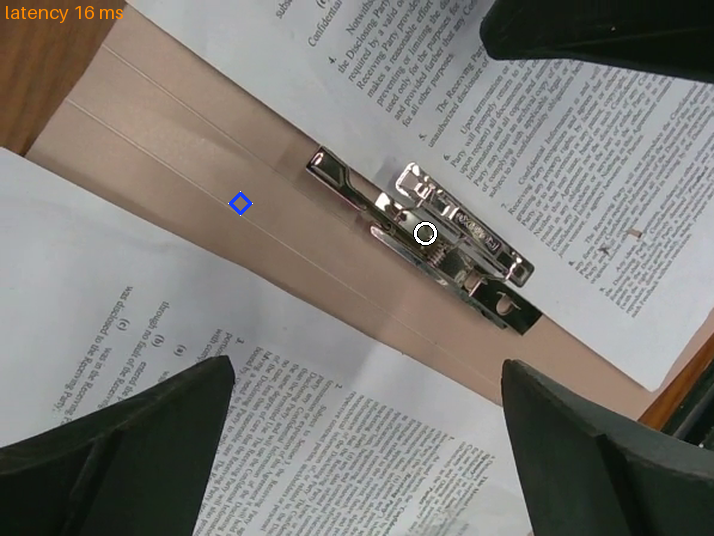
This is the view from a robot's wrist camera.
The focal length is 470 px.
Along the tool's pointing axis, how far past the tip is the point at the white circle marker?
2.5 in
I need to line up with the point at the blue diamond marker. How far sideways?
left: 1.8 in
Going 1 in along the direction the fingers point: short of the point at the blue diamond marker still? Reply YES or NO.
YES
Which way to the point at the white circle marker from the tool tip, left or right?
right
